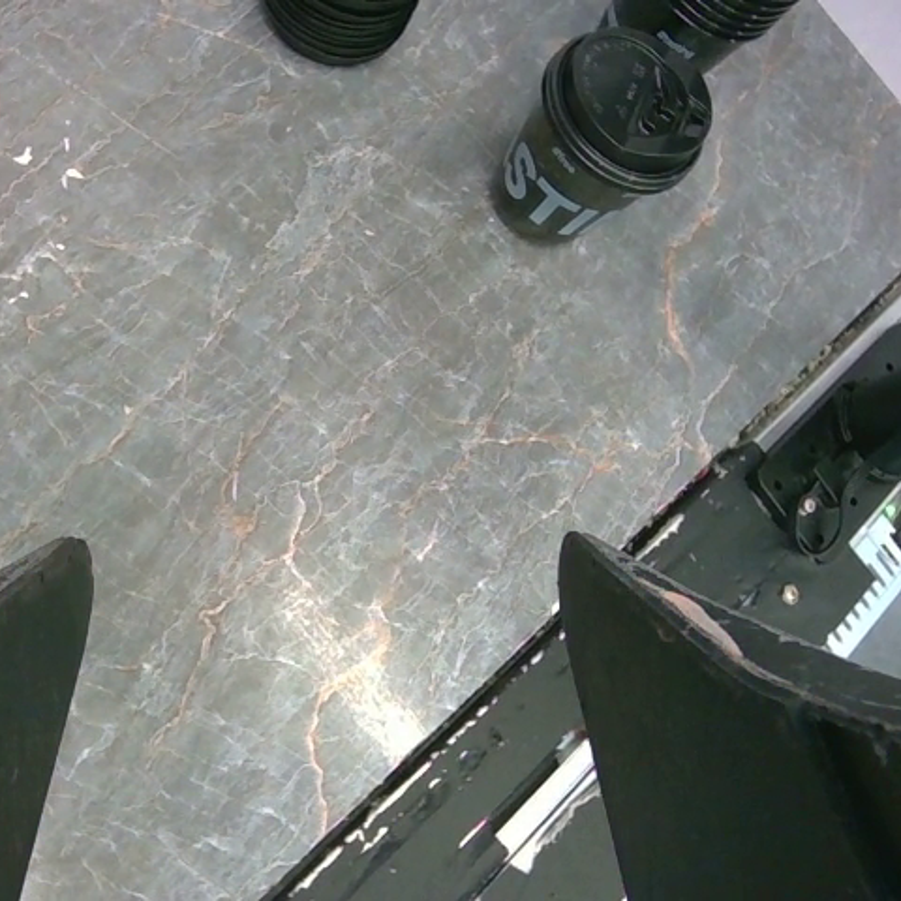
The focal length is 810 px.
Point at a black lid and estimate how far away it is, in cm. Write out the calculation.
Location: (637, 94)
Edges: (568, 58), (701, 146)
Apparent span = √((701 − 568)² + (146 − 58)²) = 159 px
True span ≈ 7.9 cm
Depth = focal length × true span / apparent span = 810 × 7.9 / 159 = 40.2 cm
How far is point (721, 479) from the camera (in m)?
0.478
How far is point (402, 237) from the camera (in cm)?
46.0
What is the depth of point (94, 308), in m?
0.397
